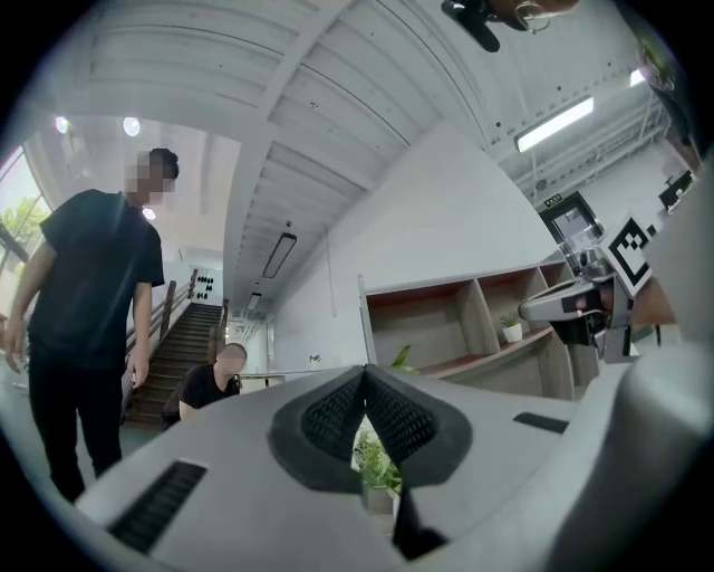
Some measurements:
The surface at (305,155) has a depth from the camera of 119 cm.
The surface at (379,144) has a depth from the camera of 128 cm.
The surface at (411,165) has a depth from the camera of 125 cm.
The surface at (307,331) has a depth from the camera of 224 cm.
The surface at (485,276) has a depth from the camera of 40 cm.
